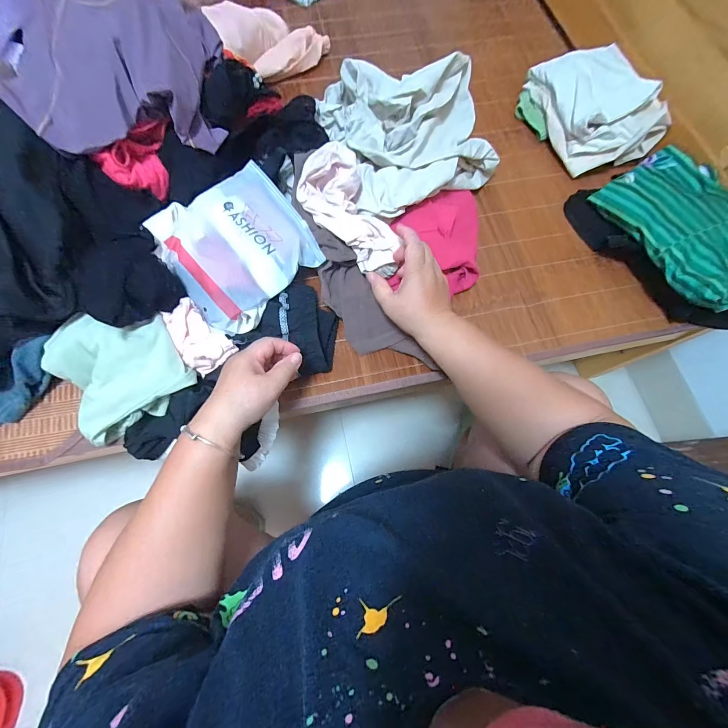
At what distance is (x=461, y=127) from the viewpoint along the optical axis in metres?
0.509

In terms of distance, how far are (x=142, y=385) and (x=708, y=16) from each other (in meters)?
1.014

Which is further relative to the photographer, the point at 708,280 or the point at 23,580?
the point at 23,580

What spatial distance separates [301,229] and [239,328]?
0.168m

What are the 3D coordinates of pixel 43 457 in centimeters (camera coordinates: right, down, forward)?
(-41.2, 12.1, 41.7)

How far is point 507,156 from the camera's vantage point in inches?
24.18

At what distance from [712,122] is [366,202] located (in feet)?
1.896

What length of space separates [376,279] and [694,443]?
3.126 ft

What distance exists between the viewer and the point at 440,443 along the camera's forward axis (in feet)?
2.609

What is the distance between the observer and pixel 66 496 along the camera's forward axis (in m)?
0.862

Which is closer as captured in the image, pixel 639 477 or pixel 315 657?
pixel 315 657

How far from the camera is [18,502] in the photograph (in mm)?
814

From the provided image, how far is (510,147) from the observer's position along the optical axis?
0.620m

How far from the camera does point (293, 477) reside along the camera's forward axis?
0.810m

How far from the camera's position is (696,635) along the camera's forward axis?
0.143 m

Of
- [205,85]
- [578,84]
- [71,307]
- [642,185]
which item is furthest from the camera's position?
[578,84]

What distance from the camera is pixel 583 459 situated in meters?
0.274

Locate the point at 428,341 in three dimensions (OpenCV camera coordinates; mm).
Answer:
(75, -27, 381)

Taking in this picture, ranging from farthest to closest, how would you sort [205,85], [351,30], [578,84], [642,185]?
[351,30] → [578,84] → [642,185] → [205,85]

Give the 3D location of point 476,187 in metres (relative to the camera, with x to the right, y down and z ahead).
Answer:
(0.195, -0.305, 0.561)

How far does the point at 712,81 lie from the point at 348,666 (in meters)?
0.906

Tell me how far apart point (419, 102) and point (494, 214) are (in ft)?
0.688

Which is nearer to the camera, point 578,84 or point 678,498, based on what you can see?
point 678,498
